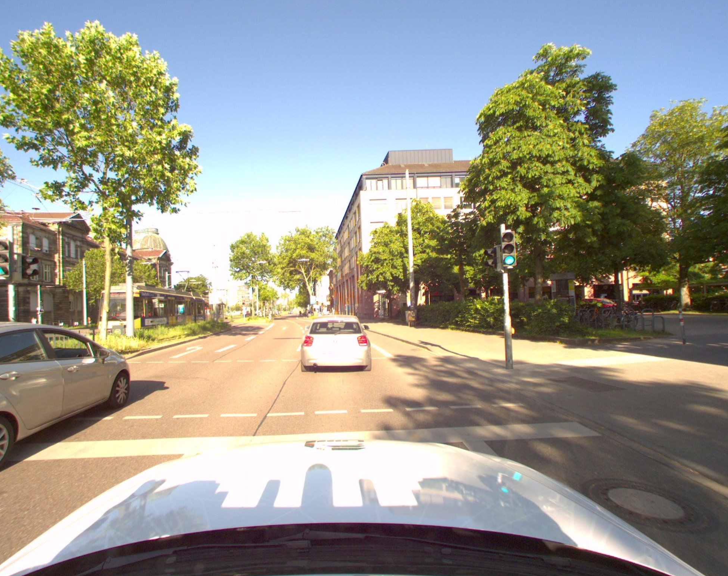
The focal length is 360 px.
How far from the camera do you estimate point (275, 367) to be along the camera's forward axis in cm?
1000

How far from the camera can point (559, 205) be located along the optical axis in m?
14.1

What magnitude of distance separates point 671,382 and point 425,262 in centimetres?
2384

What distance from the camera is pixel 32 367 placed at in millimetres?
3746

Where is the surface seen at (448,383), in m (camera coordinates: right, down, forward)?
(1.73, 1.97, 7.74)

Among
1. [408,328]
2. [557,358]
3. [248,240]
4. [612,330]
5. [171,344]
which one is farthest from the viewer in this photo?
[248,240]

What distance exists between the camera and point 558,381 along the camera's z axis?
7596mm

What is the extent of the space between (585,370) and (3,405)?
997 centimetres

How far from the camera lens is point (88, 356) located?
4.72 meters

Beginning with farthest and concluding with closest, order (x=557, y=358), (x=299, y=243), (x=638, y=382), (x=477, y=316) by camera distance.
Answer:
(x=299, y=243)
(x=477, y=316)
(x=557, y=358)
(x=638, y=382)

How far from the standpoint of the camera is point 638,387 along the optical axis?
6.84 m

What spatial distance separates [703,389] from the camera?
6467mm

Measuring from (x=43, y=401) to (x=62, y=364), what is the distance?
0.74 m

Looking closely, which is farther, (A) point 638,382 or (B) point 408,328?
(B) point 408,328

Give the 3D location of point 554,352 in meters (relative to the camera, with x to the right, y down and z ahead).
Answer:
(5.60, 1.91, 11.37)

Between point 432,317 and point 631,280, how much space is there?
44901 millimetres

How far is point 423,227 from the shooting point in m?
30.7

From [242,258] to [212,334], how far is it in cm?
2962

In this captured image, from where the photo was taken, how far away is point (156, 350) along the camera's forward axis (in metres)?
13.5

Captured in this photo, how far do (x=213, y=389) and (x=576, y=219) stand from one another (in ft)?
44.1

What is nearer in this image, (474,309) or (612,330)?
(612,330)

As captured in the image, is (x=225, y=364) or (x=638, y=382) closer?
(x=638, y=382)

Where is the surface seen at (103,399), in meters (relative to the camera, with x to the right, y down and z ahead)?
(-3.90, 1.64, 5.01)
